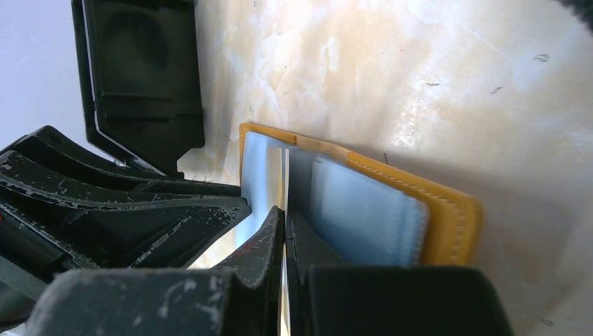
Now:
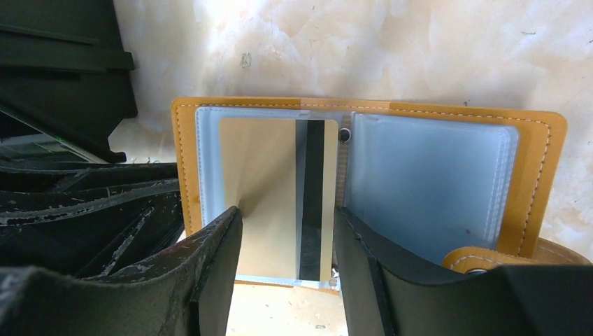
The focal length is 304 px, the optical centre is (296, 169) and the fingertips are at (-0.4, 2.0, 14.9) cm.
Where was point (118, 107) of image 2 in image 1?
[189, 140]
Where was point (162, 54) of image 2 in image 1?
[215, 103]
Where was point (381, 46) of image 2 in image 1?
[324, 97]
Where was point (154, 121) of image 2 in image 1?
[211, 151]
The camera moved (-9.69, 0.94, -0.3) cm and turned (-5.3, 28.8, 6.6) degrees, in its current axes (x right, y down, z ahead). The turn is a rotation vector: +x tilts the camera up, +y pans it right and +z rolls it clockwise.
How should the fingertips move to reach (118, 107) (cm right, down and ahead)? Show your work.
Same point in image 1: (189, 140)
Lens distortion: small
With the camera's turn undone = (189, 140) rotated by (5.3, -28.8, -6.6) degrees = (-54, 122)
Parallax in x = -54 − 118 = -172 px
Pixels from centre = -54 − 296 = -350 px
Depth = (focal length × move right − pixels from centre × move ahead) ÷ parallax = (304 × (-9.69) − (-350) × (-0.3)) ÷ (-172) = (-2945.76 − 105) ÷ (-172) = -3050.76 ÷ (-172) = 17.7 cm
Right of the camera ≈ -10.5 cm
Down from the camera ≈ -3.7 cm
From the fingertips = (right, down, depth) − fingertips = (-10.5, -3.7, 17.7) − (-0.4, 2.0, 14.9) = (-10.1, -5.7, 2.8) cm
If I closed now, would that point be between the fingertips? no
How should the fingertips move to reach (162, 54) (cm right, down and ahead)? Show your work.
Same point in image 1: (215, 103)
Lens distortion: small
With the camera's turn undone = (215, 103) rotated by (5.3, -28.8, -6.6) degrees = (-15, 68)
Parallax in x = -15 − 162 = -177 px
Pixels from centre = -15 − 296 = -311 px
Depth = (focal length × move right − pixels from centre × move ahead) ÷ parallax = (304 × (-9.69) − (-311) × (-0.3)) ÷ (-177) = (-2945.76 − 93.3) ÷ (-177) = -3039.06 ÷ (-177) = 17.2 cm
Right of the camera ≈ -7.7 cm
Down from the camera ≈ -6.6 cm
From the fingertips = (right, down, depth) − fingertips = (-7.7, -6.6, 17.2) − (-0.4, 2.0, 14.9) = (-7.3, -8.6, 2.3) cm
If I closed now, would that point be between the fingertips? no
